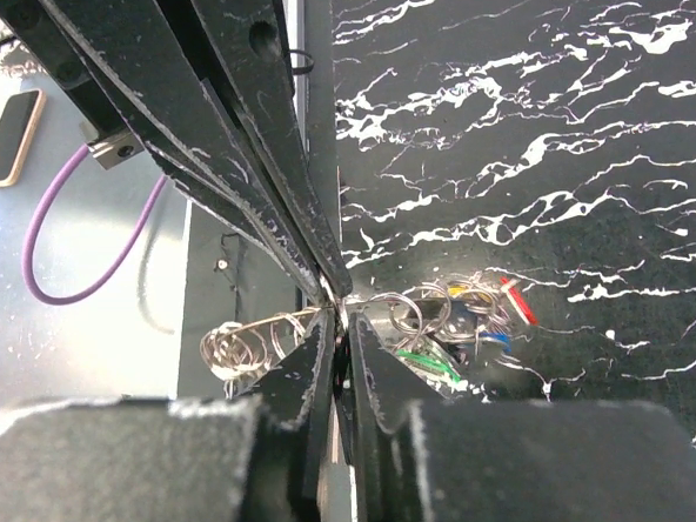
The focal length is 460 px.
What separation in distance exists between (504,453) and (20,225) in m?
0.692

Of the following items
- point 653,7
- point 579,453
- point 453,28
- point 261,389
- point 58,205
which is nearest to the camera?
point 579,453

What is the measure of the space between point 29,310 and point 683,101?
668 mm

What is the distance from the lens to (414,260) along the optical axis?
38.5cm

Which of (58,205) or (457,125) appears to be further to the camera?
(58,205)

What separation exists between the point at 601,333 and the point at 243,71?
0.305 m

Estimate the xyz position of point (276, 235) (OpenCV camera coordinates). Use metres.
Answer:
(-0.021, -0.007, 0.133)

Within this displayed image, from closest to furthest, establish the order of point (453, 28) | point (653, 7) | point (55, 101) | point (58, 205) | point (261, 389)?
1. point (261, 389)
2. point (653, 7)
3. point (453, 28)
4. point (58, 205)
5. point (55, 101)

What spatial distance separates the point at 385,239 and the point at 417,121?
4.71 inches

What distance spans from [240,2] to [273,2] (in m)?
0.010

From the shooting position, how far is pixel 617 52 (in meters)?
0.386

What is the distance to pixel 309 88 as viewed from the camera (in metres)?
0.490

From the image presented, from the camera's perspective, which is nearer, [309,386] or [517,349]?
[309,386]

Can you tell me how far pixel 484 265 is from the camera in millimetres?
364

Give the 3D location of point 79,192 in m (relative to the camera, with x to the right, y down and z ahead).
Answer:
(-0.330, -0.084, 0.560)

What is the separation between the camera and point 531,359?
329 mm

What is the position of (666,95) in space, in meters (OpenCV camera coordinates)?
(0.251, -0.131, 0.360)

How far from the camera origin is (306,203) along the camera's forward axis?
0.435 ft

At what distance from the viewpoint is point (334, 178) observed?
1.444ft

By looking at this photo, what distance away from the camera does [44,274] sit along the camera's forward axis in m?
0.531

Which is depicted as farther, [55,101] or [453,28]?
[55,101]

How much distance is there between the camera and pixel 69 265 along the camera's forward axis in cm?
52.2

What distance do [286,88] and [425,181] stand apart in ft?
0.972
